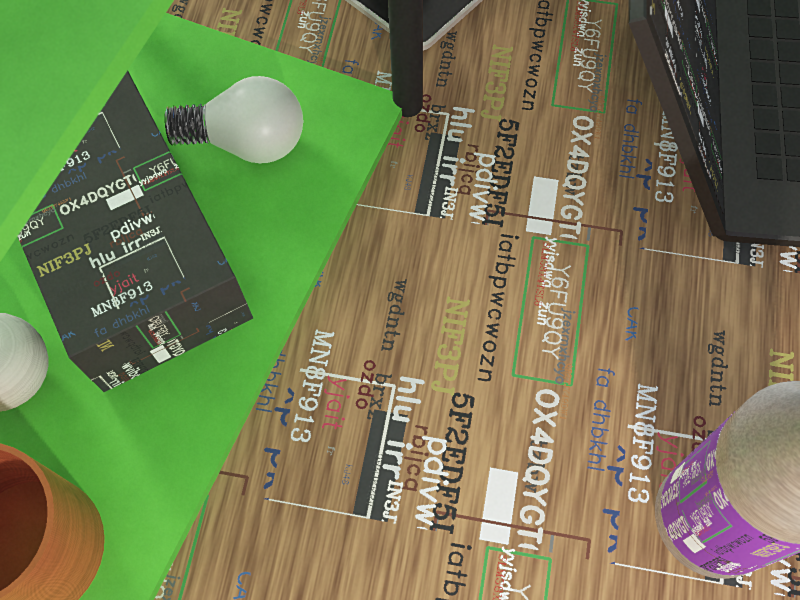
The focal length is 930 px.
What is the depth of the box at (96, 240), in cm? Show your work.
Real span ≈ 9.8 cm
Edge pixels: (33, 273), (191, 193)
Span in the image = √((191 − 33)² + (273 − 193)²) = 177 px
Distance from the camera = focal length × real span / span in the image = 930 × 9.8 / 177 = 51.5 cm
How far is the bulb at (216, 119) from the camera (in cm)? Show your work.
Real span ≈ 8.6 cm
Edge pixels: (165, 119), (302, 119)
Span in the image = 302 − 165 = 137 px
Distance from the camera = focal length × real span / span in the image = 930 × 8.6 / 137 = 58.4 cm
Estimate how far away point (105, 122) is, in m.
0.559
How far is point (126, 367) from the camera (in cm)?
54.3
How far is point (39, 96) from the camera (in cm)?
28.0
